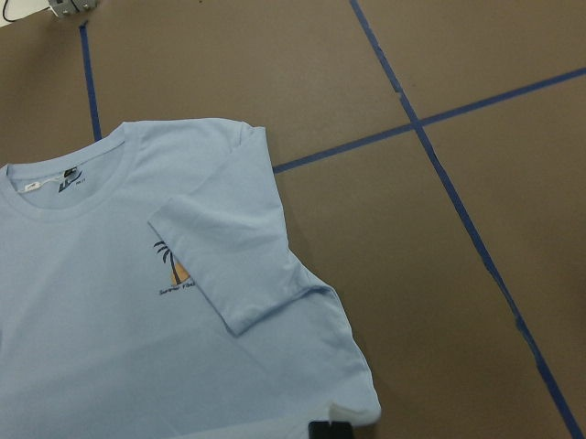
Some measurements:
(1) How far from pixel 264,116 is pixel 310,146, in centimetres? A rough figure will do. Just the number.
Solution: 8
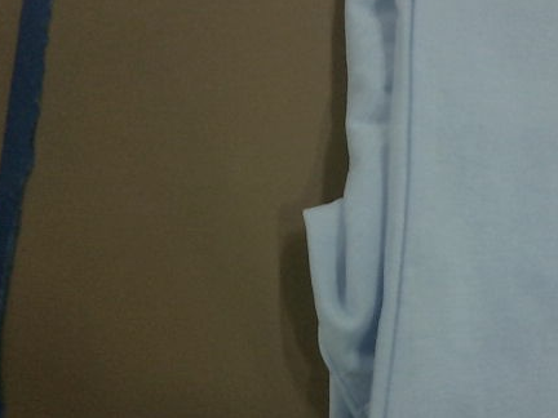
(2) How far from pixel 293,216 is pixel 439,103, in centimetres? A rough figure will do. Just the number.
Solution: 6
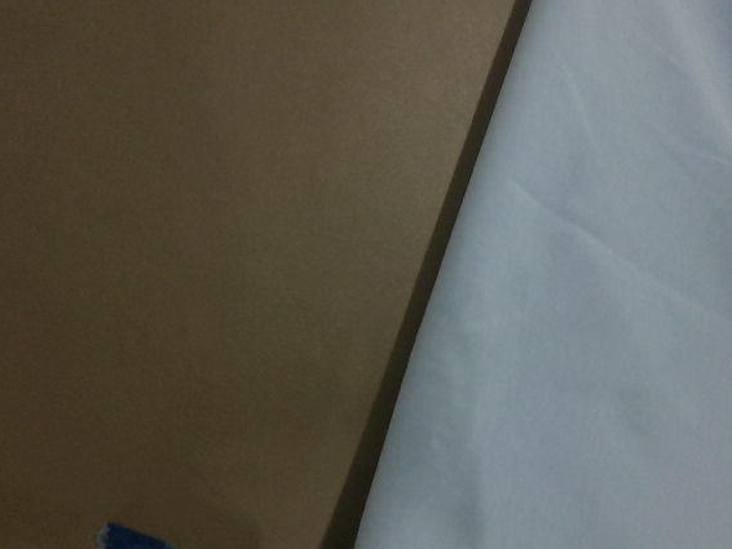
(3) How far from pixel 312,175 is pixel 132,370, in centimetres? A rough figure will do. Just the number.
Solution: 7
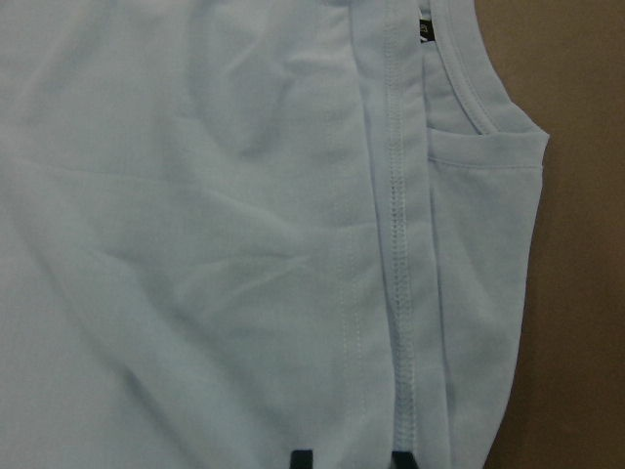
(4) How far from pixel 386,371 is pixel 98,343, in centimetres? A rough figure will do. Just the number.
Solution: 14
